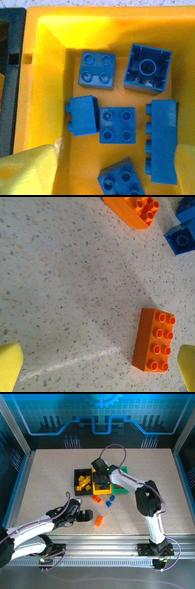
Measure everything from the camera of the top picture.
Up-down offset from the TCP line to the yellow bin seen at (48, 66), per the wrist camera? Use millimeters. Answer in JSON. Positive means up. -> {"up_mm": 30}
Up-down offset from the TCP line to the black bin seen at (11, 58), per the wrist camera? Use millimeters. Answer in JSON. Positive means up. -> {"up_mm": 39}
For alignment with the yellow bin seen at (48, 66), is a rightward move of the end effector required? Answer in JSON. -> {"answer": false}
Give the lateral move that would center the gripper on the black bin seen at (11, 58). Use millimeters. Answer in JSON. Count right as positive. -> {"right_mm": -64}
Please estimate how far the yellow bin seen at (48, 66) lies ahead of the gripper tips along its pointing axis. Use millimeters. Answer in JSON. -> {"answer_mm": 49}
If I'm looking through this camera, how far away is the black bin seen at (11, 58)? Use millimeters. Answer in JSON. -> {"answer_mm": 111}
